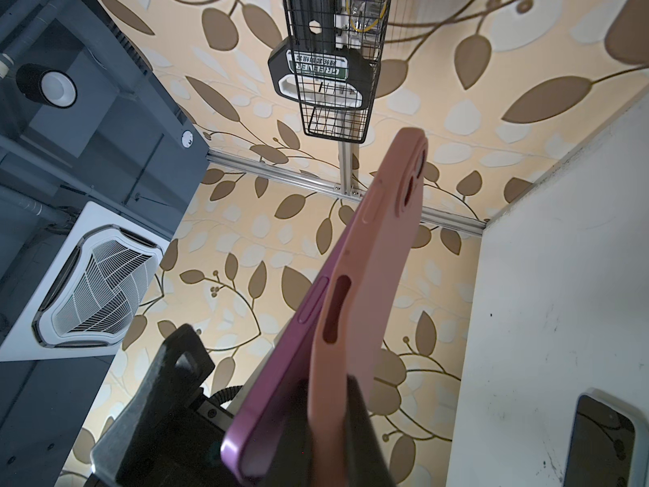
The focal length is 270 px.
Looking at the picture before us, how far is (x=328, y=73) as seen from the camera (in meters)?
0.32

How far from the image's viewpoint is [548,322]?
41.4cm

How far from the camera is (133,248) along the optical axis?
2.15 m

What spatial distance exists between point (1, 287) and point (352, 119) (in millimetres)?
2552

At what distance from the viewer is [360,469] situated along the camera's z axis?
0.06 m

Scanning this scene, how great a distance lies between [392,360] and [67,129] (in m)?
2.22

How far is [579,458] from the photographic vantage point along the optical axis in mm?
298

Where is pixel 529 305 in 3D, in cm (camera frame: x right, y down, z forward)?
(35.1, 9.9, 46.9)

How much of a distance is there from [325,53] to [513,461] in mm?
585

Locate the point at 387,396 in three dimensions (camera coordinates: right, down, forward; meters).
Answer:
(0.164, 0.373, 0.720)

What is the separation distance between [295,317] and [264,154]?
0.86 metres

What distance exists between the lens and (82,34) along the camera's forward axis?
150.4 cm

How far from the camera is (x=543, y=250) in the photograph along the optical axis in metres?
0.47

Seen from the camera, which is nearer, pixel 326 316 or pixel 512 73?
pixel 326 316

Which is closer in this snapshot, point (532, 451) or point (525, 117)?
point (532, 451)

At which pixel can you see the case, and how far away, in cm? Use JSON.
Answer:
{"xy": [366, 274], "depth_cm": 9.7}

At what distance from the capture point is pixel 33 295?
65.06 inches
